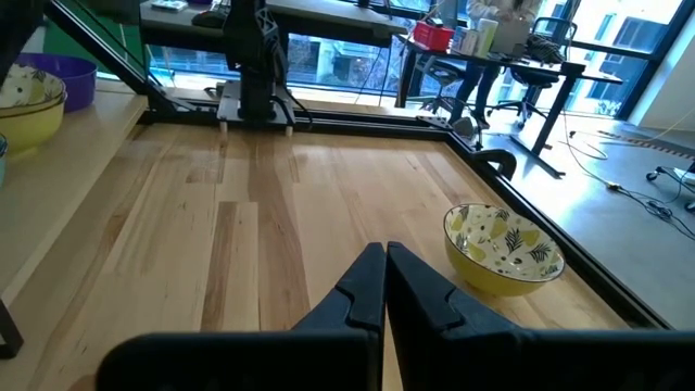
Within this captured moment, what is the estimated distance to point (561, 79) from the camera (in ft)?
10.061

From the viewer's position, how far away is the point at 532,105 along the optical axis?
369.0 centimetres

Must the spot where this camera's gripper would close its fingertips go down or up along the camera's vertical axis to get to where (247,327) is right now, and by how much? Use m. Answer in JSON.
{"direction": "down", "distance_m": 0.085}

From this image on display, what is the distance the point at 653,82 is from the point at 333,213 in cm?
565.4

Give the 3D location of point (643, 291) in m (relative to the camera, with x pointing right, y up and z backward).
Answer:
(1.515, -0.485, -1.827)

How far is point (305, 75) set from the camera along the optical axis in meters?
3.386

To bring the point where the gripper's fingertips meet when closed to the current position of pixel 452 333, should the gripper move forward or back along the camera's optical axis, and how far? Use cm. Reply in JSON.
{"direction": "back", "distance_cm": 5.3}

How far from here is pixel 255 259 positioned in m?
0.348

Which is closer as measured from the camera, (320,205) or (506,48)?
(320,205)

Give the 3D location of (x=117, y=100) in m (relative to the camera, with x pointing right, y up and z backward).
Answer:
(-0.332, 0.138, -0.495)

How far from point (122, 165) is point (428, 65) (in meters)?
3.079

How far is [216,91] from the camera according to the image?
2.287 ft

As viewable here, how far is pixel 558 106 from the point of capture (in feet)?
9.786

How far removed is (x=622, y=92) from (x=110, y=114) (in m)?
5.631

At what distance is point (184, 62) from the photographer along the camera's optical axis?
304.5cm

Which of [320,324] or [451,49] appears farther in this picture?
[451,49]

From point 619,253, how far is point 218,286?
2473 millimetres

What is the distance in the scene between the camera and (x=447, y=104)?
310.4 centimetres

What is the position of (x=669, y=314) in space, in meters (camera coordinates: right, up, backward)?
(1.545, -0.565, -1.712)

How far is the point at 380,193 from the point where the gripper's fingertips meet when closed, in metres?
0.387

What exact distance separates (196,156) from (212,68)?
2.997 metres

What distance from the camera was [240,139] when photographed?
0.559 m

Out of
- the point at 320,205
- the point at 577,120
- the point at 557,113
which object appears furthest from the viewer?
the point at 577,120

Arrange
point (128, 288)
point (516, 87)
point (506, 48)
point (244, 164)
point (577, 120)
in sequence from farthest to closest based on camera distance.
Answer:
point (577, 120)
point (516, 87)
point (506, 48)
point (244, 164)
point (128, 288)

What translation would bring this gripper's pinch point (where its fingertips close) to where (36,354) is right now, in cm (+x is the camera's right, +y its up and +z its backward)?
(-22.5, -8.7, -12.8)

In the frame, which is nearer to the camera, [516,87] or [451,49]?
[451,49]

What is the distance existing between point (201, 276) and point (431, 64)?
3194 mm
